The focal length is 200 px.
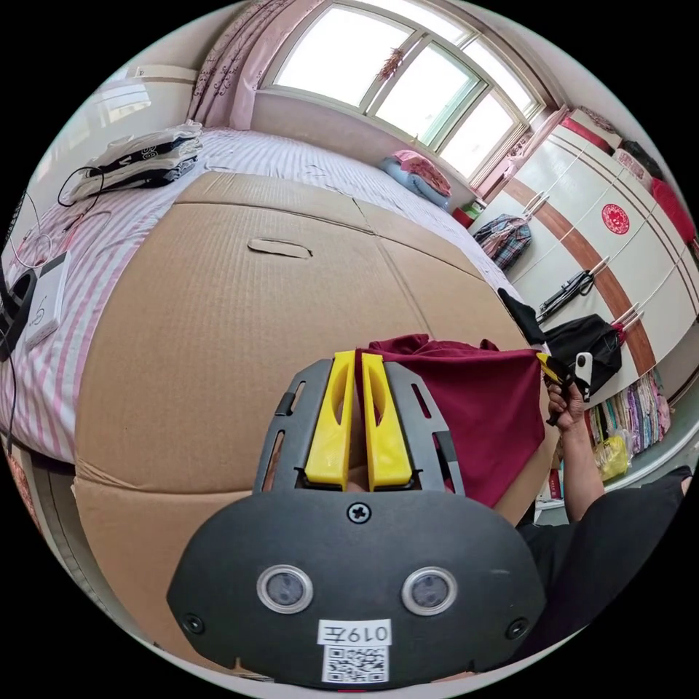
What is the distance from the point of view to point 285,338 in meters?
0.324

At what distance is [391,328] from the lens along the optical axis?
1.460 ft

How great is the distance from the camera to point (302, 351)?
32.5 cm

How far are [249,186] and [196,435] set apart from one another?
2.727 feet

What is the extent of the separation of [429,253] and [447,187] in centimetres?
234.7

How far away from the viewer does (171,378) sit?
8.38 inches

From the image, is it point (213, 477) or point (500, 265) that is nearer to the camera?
point (213, 477)

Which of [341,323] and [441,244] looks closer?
[341,323]

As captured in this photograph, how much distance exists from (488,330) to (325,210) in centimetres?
77.9

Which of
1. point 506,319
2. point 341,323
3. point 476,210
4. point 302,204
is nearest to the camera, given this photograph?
point 341,323

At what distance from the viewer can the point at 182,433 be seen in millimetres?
190

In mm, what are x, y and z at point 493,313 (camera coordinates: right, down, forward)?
(694, -207, 859)

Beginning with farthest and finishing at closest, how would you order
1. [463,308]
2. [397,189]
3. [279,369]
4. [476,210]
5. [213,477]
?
1. [476,210]
2. [397,189]
3. [463,308]
4. [279,369]
5. [213,477]

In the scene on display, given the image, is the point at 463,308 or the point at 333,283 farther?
the point at 463,308

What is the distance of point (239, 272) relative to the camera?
348 mm

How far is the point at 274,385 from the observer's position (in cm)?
27.7

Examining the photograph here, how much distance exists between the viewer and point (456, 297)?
71.4 centimetres

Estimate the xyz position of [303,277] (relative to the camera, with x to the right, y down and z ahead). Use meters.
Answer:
(-0.103, -0.166, 0.413)

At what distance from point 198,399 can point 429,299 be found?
623mm

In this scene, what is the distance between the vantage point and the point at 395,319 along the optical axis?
469 millimetres

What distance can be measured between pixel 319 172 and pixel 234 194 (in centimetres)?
84.4

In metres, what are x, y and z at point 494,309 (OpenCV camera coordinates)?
(0.741, -0.238, 0.903)

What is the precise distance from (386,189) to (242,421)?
197.4 cm
